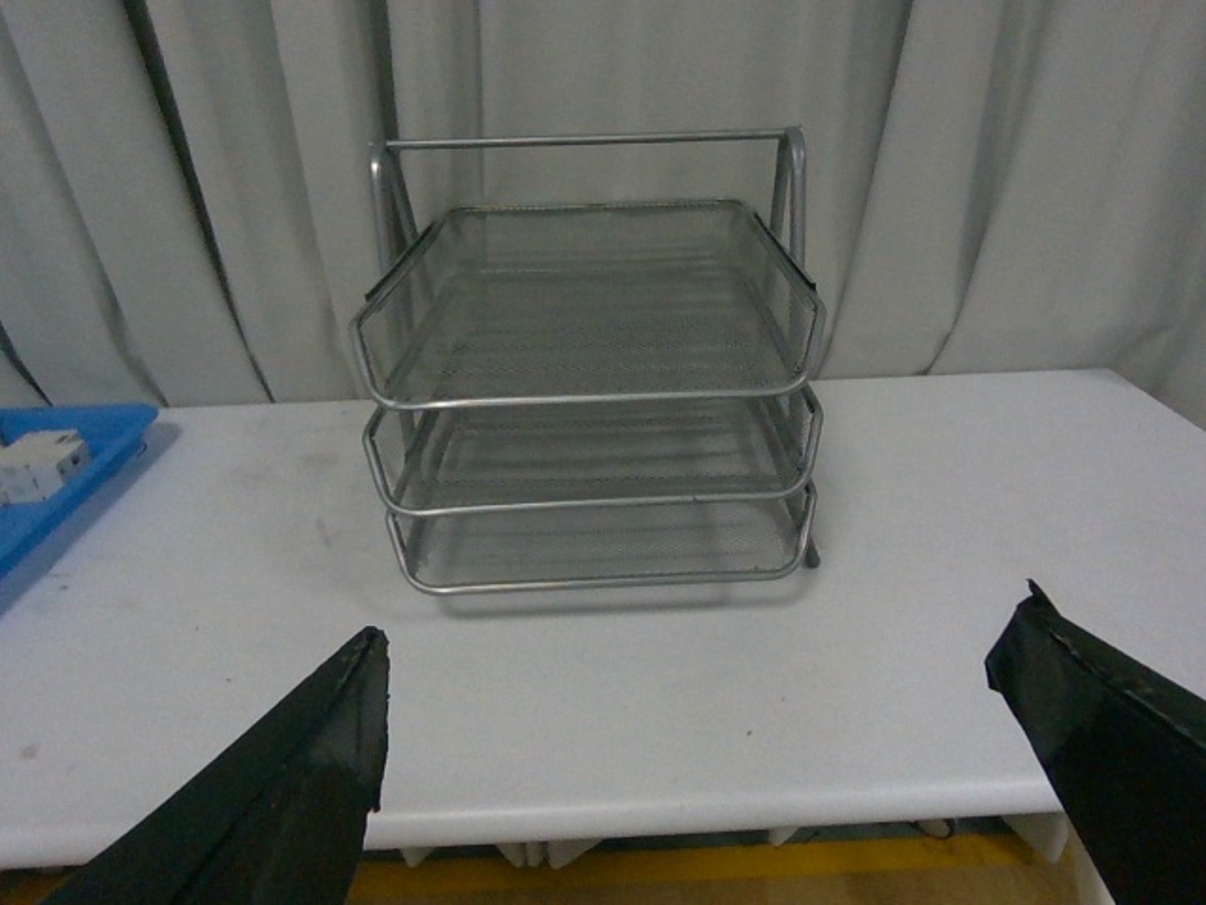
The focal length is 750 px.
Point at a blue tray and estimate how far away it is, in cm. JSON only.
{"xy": [110, 428], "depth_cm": 69.9}
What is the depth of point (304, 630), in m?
0.494
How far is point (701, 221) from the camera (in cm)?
69.9
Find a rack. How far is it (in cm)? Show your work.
Pixel: (613, 394)
Opposite edges: (360, 369), (815, 354)
Size in pixels = sqrt((815 - 360)^2 + (369 - 354)^2) = 455 px
Actual size: about 25.0 cm
Depth = focal length * actual size / size in pixels = 750 * 25.0 / 455 = 41.2 cm
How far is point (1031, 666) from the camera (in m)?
0.093
